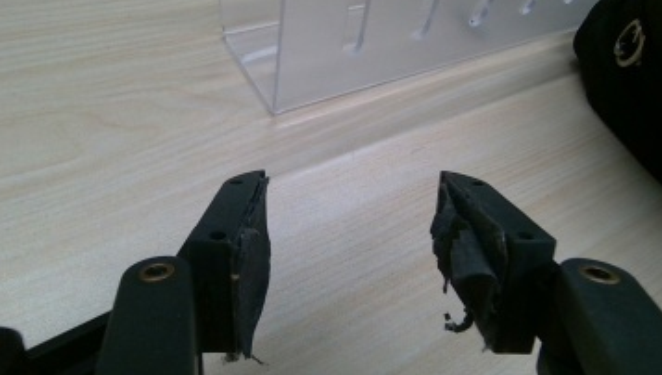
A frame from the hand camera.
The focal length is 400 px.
Input: what's the gap in depth from the spot at pixel column 559, row 338 to the spot at pixel column 427, row 353
Reply in plain English.
Output: Roughly 7.1 cm farther from the camera.
Input: Figure out whether the spot at pixel column 97, row 218 or the spot at pixel column 533, row 2 is nearer the camera. Reply in plain English.
Output: Going with the spot at pixel column 97, row 218.
Input: If I'm looking through this camera, how far away is the spot at pixel column 444, row 32? Reply in plain English.
Output: Roughly 20.3 cm.
Input: What's the camera depth reading for the spot at pixel column 312, row 348? Reply in plain English.
Output: About 13.7 cm.
Input: For the log: distance between the spot at pixel column 559, row 338 and the spot at pixel column 97, row 218? Reply in plain English.
Output: It's about 15.1 cm.
Input: how about the spot at pixel column 438, row 169, is it farther than 8 cm from the camera
(yes/no)
Output: yes
